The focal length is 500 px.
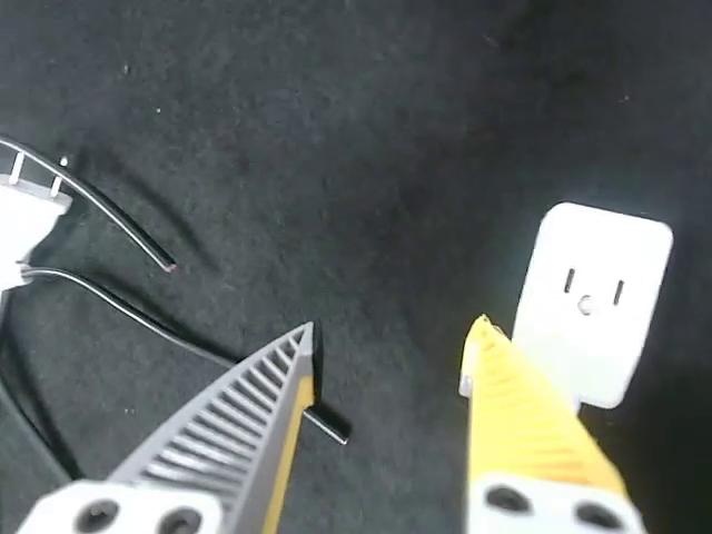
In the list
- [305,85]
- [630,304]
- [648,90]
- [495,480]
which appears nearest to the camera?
[495,480]

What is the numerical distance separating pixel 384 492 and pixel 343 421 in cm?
2.5

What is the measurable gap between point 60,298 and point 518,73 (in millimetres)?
179

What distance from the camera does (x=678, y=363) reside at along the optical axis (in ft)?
0.478

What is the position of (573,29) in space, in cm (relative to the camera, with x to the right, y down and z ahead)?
(7.0, -7.1, 15.6)

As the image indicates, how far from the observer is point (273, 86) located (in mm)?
176

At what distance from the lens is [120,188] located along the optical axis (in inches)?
7.35

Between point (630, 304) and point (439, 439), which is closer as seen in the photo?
point (630, 304)

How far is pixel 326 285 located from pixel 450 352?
45 mm

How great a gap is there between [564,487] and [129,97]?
0.184 meters

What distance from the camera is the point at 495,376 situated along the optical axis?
0.362ft

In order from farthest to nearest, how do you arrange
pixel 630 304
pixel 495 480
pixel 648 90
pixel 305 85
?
1. pixel 305 85
2. pixel 648 90
3. pixel 630 304
4. pixel 495 480

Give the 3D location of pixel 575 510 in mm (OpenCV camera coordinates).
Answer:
(33, 36, 72)

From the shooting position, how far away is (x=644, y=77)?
5.94 inches

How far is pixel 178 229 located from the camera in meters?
0.181

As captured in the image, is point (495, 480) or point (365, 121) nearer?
point (495, 480)

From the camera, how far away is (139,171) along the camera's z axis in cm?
18.5

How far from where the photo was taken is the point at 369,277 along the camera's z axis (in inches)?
6.51

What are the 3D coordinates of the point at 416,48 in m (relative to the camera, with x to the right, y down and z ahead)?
(0.024, -0.069, 0.166)

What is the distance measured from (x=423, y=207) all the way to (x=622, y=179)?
0.193ft

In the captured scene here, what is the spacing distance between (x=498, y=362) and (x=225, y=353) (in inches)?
3.83

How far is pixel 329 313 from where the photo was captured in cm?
16.8

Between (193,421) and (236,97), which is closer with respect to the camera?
(193,421)
